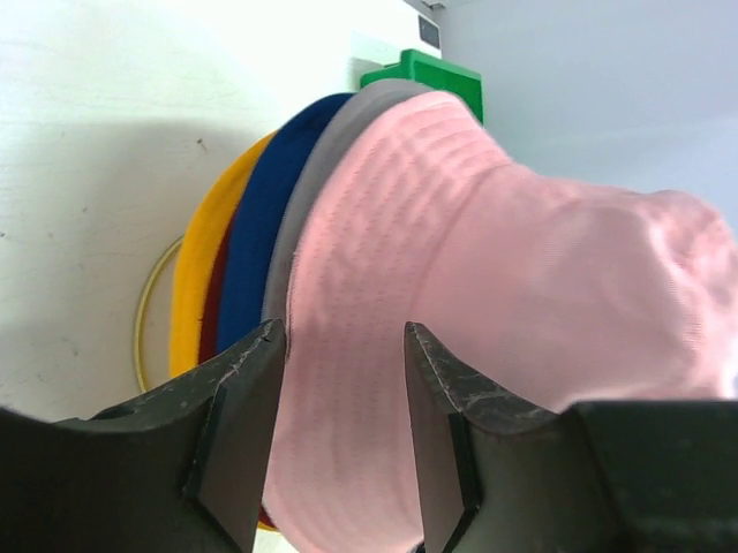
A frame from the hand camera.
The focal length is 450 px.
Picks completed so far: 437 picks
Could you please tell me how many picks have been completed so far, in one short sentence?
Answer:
So far, 437 picks have been completed.
Find the left/right offset of the pink hat at pixel [496, 265] relative to the tips of the gripper.
Answer:
The horizontal offset in the image from the tool tip to the pink hat at pixel [496, 265] is 2.1 inches right.
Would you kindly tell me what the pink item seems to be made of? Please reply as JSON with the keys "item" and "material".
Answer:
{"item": "pink item", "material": "fabric"}
How far must you still advance to be level with the pink hat at pixel [496, 265]?
Answer:
The approach depth from the fingertips to the pink hat at pixel [496, 265] is about 1.0 inches.
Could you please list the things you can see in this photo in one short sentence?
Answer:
I can see a stack of what look like caps in pink, grey, navy, dark red and yellow, a thin yellow loop, a green object and two black gripper fingers on a pale surface.
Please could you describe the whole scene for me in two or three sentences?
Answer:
Two black gripper fingers reach in from the bottom of the view towards a nested stack of what look like caps, with a pink one nearest the camera. Grey, navy, dark red and yellow edges show behind it. The stack is on a pale, lightly speckled surface, with a thin yellow loop and a green object close by.
